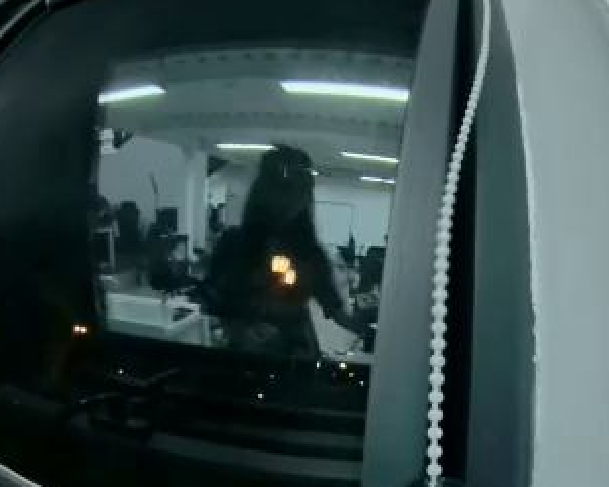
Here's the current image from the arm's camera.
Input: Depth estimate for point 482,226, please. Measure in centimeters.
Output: 12.4 centimeters
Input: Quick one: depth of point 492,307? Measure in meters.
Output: 0.107 meters
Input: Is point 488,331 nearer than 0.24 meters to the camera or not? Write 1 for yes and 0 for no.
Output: 1
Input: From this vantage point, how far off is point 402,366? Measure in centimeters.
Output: 12.8 centimeters
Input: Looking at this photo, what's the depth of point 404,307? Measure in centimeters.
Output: 13.9 centimeters
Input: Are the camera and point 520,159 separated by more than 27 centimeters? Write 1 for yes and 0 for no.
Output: 0
